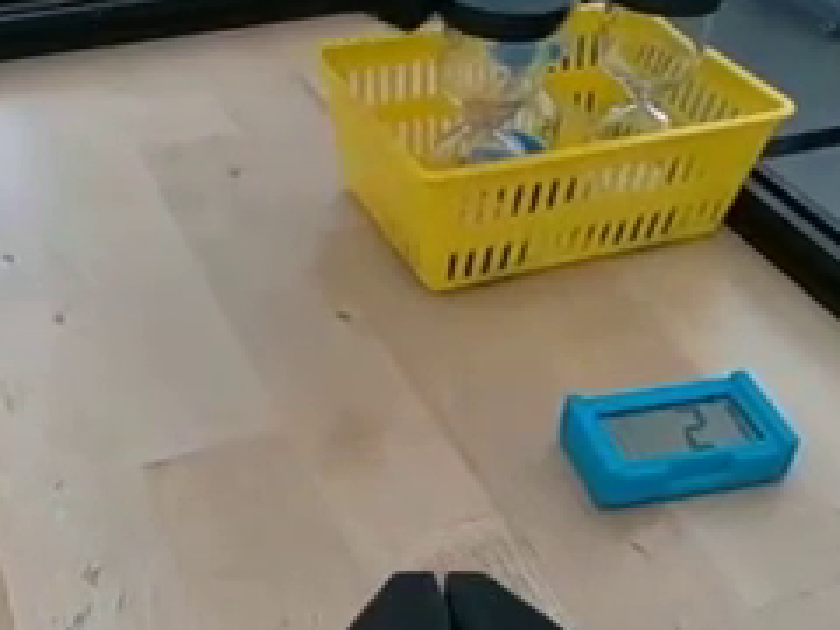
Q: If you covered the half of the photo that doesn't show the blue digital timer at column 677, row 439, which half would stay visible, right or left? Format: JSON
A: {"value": "right"}
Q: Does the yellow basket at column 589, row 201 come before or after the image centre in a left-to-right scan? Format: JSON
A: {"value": "after"}
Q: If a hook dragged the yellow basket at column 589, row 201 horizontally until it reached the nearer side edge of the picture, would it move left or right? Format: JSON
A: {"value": "right"}
